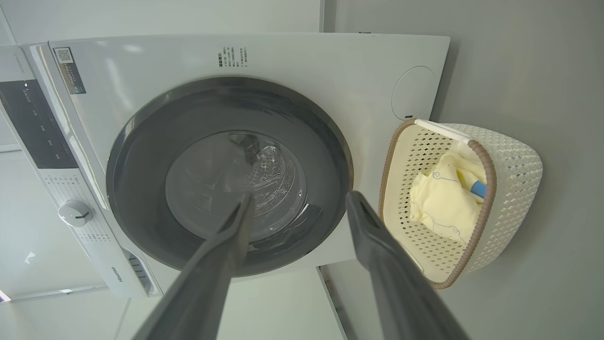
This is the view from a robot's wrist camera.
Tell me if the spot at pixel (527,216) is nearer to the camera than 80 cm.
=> Yes
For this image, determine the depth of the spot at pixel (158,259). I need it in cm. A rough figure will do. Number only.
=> 48
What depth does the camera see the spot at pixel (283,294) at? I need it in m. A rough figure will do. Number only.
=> 1.27
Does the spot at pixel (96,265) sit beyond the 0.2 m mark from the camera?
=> Yes
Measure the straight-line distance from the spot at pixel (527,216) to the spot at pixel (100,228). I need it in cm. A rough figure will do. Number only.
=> 77
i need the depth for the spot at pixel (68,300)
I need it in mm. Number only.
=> 1030
